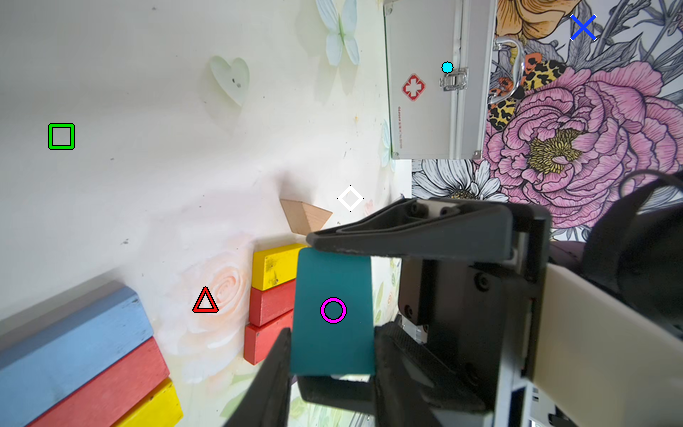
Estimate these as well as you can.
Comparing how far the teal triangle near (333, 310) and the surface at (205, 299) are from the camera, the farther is the surface at (205, 299).
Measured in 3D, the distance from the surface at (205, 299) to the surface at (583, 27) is 0.768 m.
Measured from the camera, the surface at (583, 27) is 0.471 m away.
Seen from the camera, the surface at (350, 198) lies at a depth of 0.364 m.
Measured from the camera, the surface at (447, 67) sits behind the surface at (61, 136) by 0.278 m.
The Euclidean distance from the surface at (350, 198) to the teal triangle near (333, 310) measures 0.274 m.
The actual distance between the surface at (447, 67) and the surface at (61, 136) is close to 0.459 m.
